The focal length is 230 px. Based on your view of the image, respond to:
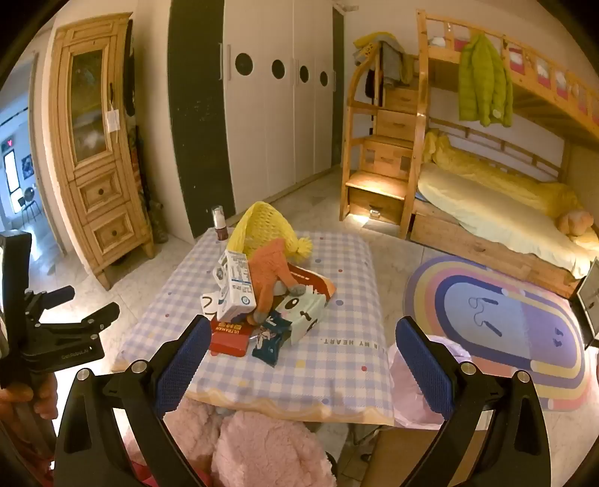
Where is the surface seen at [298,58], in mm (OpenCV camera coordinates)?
(-31, -1654, 1422)

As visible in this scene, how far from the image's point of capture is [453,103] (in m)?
1.693

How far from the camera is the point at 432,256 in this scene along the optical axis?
1.247 m

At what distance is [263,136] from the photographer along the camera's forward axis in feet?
4.972

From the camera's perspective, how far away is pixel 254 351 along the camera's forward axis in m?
0.323

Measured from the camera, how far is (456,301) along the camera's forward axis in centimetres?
94.0

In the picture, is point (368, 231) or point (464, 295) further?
point (368, 231)

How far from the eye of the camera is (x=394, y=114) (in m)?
1.592

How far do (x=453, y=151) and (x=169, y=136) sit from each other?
2.379m

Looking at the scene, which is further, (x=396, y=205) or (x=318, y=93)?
(x=318, y=93)

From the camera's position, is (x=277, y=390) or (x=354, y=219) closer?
(x=277, y=390)

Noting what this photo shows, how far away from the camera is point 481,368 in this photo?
2.073ft

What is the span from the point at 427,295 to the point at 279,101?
5.424ft

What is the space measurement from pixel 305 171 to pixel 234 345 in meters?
2.084

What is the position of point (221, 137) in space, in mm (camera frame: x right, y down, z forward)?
(-487, -707, 1203)

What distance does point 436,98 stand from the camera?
1.779 meters

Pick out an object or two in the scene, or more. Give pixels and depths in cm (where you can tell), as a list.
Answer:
- small table (336,378): 29.7 cm
- pinkish bag (409,389)

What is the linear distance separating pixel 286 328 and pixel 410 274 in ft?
3.295
